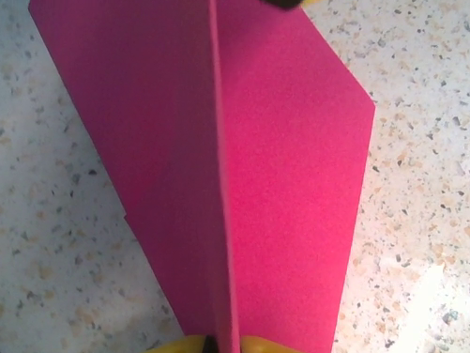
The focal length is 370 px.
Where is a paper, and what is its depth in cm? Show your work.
Position in the image: (224, 116)
Edges: (128, 223), (372, 107)
Apparent span = √((372 − 128)² + (223 − 107)²) = 270 px
Real span ≈ 9.4 cm
Distance = focal length × real span ÷ apparent span = 370 × 9.4 ÷ 270 = 12.9 cm
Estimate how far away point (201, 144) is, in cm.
11.9
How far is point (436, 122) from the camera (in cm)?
13.0
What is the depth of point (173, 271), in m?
0.108
